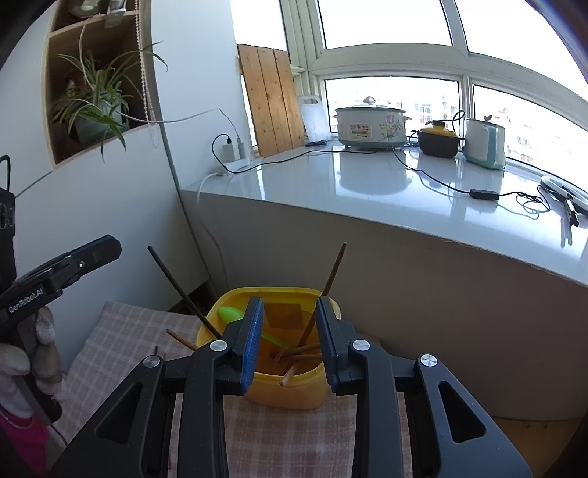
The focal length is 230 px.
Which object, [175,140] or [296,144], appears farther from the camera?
[296,144]

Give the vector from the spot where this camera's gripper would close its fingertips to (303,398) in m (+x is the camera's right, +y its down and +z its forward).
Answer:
(0.014, 0.130, 0.075)

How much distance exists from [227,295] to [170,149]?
17.98 inches

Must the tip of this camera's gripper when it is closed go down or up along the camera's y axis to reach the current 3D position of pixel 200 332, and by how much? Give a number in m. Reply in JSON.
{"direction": "down", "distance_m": 0.056}

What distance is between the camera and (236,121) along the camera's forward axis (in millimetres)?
633

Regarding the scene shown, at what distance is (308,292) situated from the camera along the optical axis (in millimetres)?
251

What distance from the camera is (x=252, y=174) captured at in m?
0.557

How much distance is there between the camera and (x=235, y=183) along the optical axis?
50.3 centimetres

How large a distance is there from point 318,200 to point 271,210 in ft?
0.267

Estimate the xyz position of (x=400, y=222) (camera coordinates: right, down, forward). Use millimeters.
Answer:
(141, -28, 262)

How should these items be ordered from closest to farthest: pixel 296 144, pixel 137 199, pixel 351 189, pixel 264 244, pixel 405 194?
pixel 405 194, pixel 351 189, pixel 264 244, pixel 137 199, pixel 296 144

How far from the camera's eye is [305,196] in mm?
372

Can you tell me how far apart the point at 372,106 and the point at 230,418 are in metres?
0.830

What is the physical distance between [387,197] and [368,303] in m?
0.172

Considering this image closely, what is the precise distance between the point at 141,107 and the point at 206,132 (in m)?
0.214

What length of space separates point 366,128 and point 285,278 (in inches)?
21.01

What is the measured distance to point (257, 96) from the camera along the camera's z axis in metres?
0.652

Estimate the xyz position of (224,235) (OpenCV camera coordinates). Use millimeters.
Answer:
(-150, -22, 510)

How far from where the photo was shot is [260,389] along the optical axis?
198 mm

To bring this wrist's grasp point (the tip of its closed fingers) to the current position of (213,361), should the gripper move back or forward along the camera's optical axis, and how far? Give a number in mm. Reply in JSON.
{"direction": "back", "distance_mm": 62}

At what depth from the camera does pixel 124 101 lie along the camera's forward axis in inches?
14.34

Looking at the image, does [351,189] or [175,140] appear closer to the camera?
[351,189]

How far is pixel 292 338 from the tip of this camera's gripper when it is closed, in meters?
0.188

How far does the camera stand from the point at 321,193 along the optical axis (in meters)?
0.378

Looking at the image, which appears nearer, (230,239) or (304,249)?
(304,249)

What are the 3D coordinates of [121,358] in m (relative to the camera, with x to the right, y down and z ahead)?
(-0.334, 0.227, 0.317)

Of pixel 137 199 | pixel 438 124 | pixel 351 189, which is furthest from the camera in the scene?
pixel 438 124
